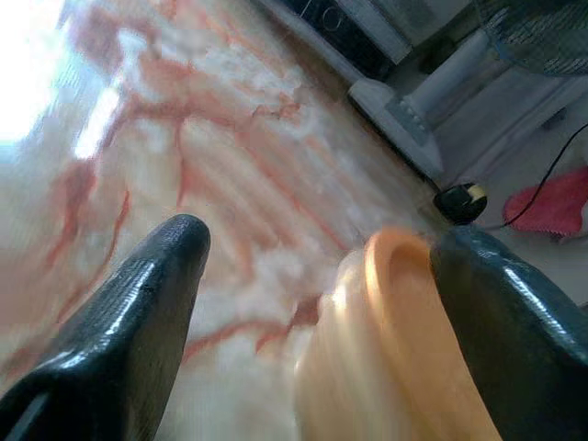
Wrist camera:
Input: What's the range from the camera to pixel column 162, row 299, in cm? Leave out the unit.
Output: 6.9
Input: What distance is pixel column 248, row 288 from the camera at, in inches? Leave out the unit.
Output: 7.4
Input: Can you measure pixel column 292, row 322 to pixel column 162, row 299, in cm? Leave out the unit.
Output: 13.3
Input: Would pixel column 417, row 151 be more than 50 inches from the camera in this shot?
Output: No.
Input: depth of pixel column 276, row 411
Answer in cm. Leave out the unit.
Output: 15.0
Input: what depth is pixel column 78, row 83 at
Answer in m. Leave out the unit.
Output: 0.193
